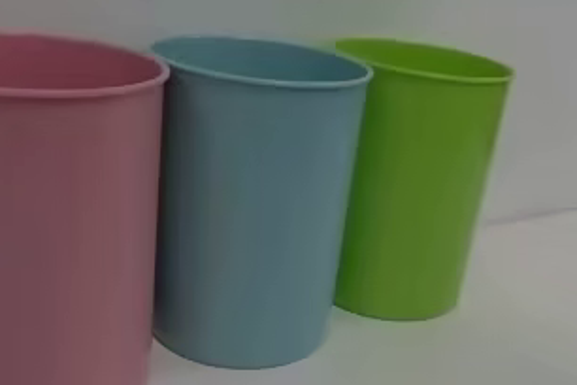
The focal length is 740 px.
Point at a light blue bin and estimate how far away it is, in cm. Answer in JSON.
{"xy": [257, 168], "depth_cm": 49.9}
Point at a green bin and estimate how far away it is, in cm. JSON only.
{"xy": [427, 140], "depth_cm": 59.6}
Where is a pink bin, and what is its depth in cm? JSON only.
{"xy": [36, 199], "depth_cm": 40.1}
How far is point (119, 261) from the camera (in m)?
0.455
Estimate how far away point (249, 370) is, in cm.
56.9
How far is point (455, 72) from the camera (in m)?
0.706
